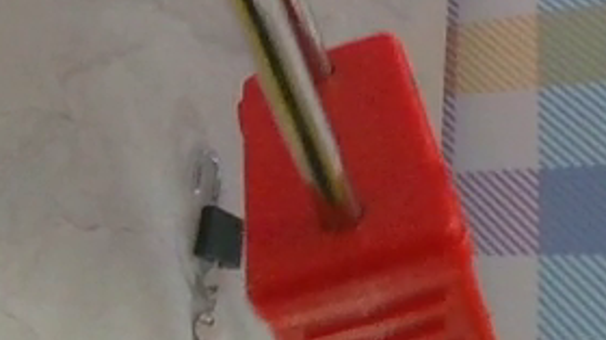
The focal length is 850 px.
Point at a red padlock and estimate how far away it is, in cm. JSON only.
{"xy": [358, 243], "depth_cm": 7.3}
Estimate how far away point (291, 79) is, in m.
0.068
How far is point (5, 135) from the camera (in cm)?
35.9
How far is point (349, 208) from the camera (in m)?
0.074
